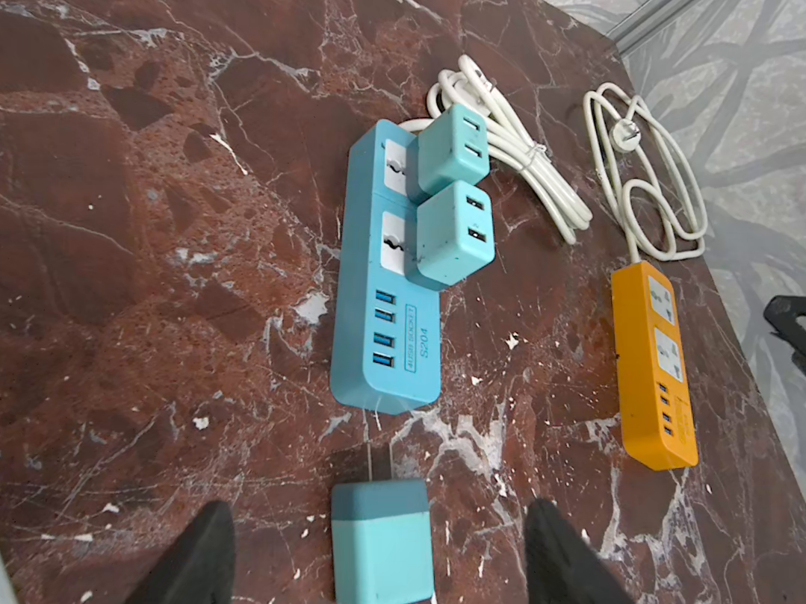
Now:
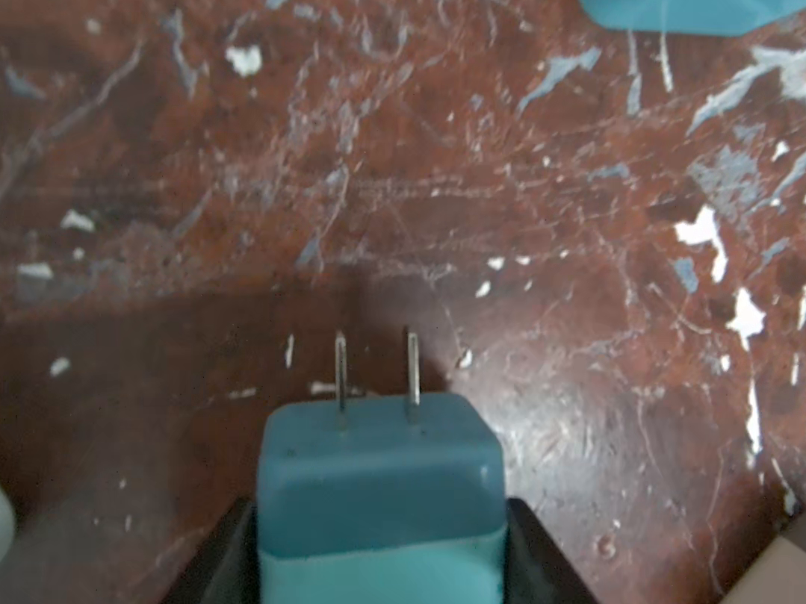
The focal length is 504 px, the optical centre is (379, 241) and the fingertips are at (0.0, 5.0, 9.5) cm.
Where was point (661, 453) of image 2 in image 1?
out of view
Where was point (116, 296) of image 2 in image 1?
[124, 550]
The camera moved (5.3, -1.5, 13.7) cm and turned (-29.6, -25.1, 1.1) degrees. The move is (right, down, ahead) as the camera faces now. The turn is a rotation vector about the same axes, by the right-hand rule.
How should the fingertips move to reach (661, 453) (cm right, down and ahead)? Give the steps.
Same point in image 1: out of view, so can't triangulate
Depth ≈ 12.0 cm
Right of the camera ≈ 6.7 cm
Down from the camera ≈ 4.7 cm
Offset = (right, down, depth) - fingertips = (6.7, 4.7, 12.0) - (0.0, 5.0, 9.5) = (6.7, -0.3, 2.5) cm
Is that point where the fingertips would close? no
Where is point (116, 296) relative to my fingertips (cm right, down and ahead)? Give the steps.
Same point in image 1: (124, 550)
Lens distortion: small
Without the rotation = (124, 550) rotated by (29.6, 25.1, -1.1) degrees = (387, 243)
Shift in x = 387 - 116 = 271 px
Pixels from centre = 387 - 379 = 8 px
Depth = (focal length · move right - pixels from centre · move ahead) / shift = (504 · 5.3 - 8 · 13.7) / 271 = (2671.2 - 109.6) / 271 = 2561.6 / 271 = 9.5 cm
Right of the camera = (x - centre x) · depth / focal length = (116 - 379) · 9.5 / 504 = -5.0 cm
Down from the camera = (y - centre y) · depth / focal length = (296 - 241) · 9.5 / 504 = 1.0 cm
Offset = (right, down, depth) - fingertips = (-5.0, 1.0, 9.5) - (0.0, 5.0, 9.5) = (-5.0, -4.0, 0.0) cm
Is that point where the fingertips would close? no
